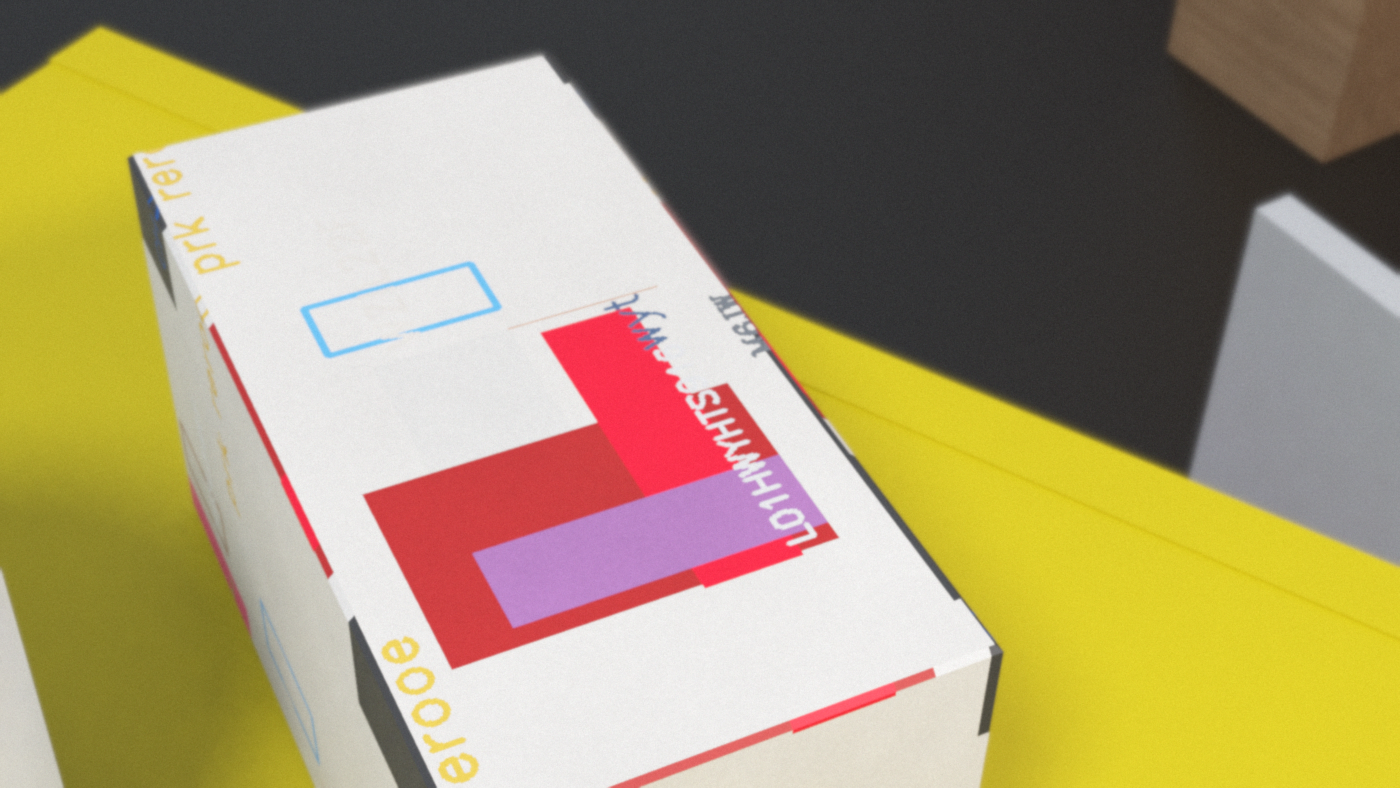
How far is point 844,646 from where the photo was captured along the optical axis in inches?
9.17

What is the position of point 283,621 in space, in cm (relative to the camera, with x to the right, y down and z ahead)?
(-5.5, 3.0, 28.3)

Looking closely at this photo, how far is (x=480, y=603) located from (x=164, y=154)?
9.6cm

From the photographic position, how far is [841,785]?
0.236 metres

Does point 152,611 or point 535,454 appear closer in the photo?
point 535,454

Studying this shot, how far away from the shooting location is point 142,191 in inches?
11.48

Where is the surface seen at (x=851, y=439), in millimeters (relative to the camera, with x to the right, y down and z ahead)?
(25, 8, 358)

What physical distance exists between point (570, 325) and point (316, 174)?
0.155 ft

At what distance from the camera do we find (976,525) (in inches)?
13.53

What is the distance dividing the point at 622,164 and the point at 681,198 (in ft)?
7.326

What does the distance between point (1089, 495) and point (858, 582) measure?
11.8cm

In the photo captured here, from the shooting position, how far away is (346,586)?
238mm

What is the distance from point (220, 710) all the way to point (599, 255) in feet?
0.298

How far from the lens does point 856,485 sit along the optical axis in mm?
251

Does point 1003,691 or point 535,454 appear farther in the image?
point 1003,691

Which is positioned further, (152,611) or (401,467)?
(152,611)

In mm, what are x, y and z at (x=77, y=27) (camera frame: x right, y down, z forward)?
(-799, -471, 2758)

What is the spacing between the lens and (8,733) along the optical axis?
0.774ft

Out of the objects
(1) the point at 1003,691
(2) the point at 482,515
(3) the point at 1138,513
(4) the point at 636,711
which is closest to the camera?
(4) the point at 636,711

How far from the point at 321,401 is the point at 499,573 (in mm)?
36

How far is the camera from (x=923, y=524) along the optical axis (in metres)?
0.344

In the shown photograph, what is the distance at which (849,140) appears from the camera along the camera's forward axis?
261.5 cm

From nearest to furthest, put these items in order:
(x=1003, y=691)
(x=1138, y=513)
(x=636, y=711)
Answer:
(x=636, y=711), (x=1003, y=691), (x=1138, y=513)
